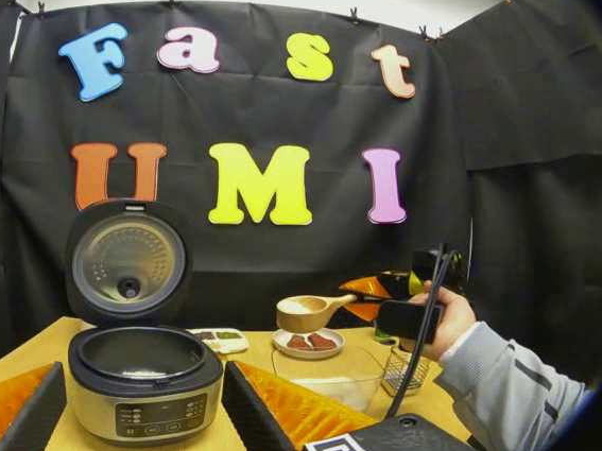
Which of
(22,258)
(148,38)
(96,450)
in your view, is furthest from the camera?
(148,38)

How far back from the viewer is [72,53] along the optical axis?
2.819 ft

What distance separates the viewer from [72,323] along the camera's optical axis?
76.5cm

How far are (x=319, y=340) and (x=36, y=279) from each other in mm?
917

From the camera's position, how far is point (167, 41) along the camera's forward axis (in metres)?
0.99

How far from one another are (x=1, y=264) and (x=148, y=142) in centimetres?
68.2

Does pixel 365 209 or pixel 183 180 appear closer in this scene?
pixel 183 180

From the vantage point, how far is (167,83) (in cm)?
100.0

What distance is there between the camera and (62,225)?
0.85m

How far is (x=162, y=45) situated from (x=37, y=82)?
0.49 m

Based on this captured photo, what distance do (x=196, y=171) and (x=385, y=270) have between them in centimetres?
78.2

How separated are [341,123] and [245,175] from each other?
1.415 feet

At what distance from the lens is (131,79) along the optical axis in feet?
3.13

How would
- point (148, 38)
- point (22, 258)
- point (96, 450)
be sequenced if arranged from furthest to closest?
point (148, 38)
point (22, 258)
point (96, 450)

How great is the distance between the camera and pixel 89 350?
0.39m

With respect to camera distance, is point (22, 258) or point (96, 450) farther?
point (22, 258)

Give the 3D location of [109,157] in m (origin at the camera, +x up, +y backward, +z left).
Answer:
(0.255, -0.929, 0.594)

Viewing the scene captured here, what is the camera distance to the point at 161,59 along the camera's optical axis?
0.99m

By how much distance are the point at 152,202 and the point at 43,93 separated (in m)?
0.85

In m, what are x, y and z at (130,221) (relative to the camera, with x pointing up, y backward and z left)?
(0.007, -0.474, 0.263)

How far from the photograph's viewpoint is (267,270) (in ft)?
3.59

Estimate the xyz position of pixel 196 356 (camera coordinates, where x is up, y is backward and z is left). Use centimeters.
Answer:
(-23.8, -48.5, 14.9)

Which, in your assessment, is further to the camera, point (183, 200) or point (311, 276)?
point (311, 276)
